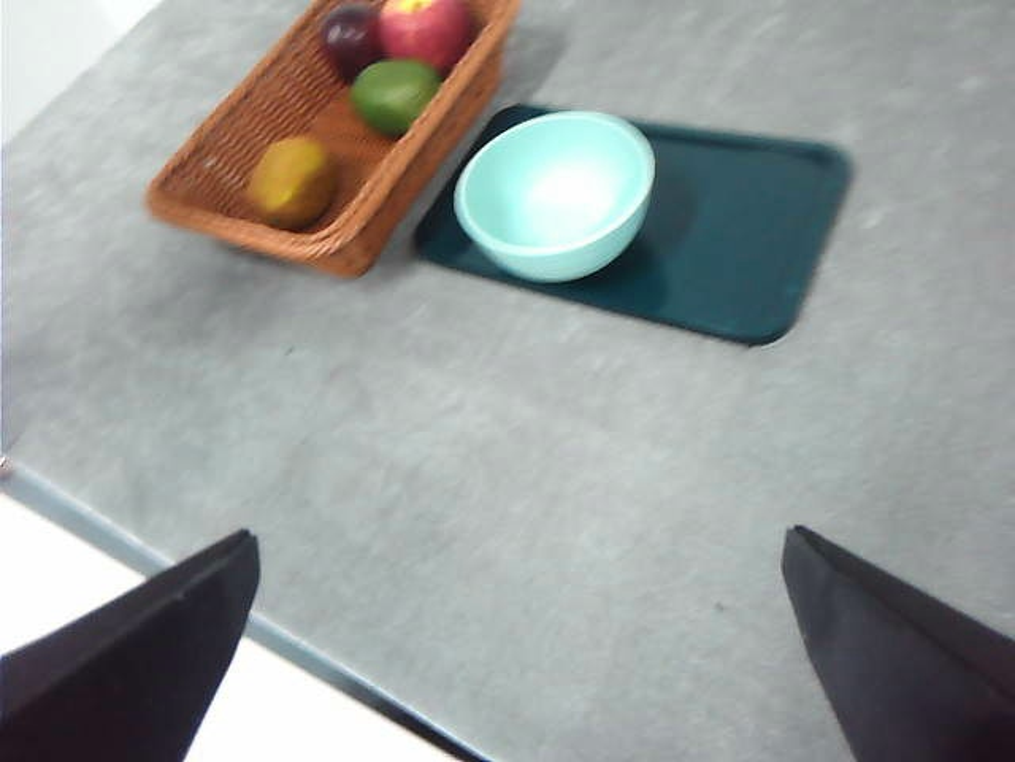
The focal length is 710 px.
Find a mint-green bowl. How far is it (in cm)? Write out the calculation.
Pixel: (551, 199)
Opposite edges: (492, 259), (627, 124)
Apparent span = √((627 - 492)² + (259 - 124)²) = 191 px
Real span ≈ 12.0 cm
Distance = focal length · real span / apparent span = 710 · 12.0 / 191 = 44.6 cm
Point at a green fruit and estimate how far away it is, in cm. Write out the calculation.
Pixel: (392, 91)
Opposite edges: (367, 123), (415, 60)
Apparent span = √((415 - 367)² + (123 - 60)²) = 79 px
Real span ≈ 5.8 cm
Distance = focal length · real span / apparent span = 710 · 5.8 / 79 = 52.1 cm
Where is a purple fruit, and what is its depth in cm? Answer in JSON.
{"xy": [351, 38], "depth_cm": 56.1}
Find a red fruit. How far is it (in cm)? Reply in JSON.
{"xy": [432, 32], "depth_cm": 53.5}
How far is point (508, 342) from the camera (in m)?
0.453
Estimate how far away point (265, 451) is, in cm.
45.0
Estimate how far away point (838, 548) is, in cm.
11.2
